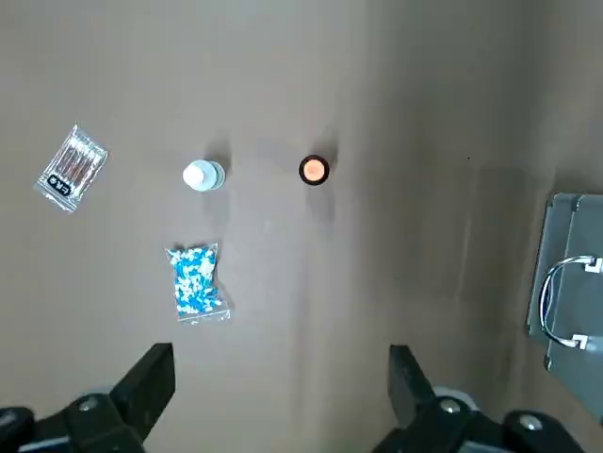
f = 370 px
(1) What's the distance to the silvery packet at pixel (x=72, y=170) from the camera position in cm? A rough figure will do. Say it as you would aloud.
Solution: Sixty-one centimetres.
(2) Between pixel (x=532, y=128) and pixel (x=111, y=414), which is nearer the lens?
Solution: Pixel (x=111, y=414).
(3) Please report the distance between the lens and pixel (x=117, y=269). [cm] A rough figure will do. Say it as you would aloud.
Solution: Sixty-three centimetres.
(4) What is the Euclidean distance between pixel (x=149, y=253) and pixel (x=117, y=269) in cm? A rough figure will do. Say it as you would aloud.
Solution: Seven centimetres.
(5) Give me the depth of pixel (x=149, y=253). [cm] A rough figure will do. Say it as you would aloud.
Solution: Sixty-three centimetres.
